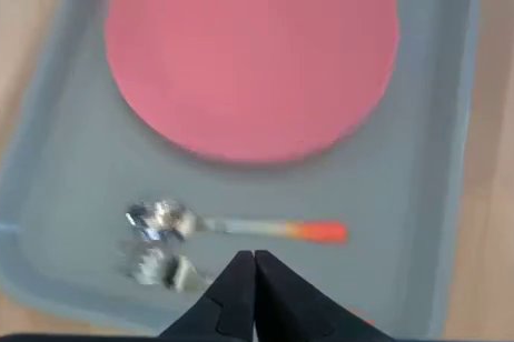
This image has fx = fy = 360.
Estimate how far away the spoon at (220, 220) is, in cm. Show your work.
Real size ≈ 17.2 cm
Edges: (128, 220), (338, 222)
Size in the image = √((338 - 128)² + (222 - 220)²) = 210 px
Distance = focal length · real size / size in the image = 360 · 17.2 / 210 = 29.5 cm
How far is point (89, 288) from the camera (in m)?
0.28
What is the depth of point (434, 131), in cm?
31.0
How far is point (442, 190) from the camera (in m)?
0.30
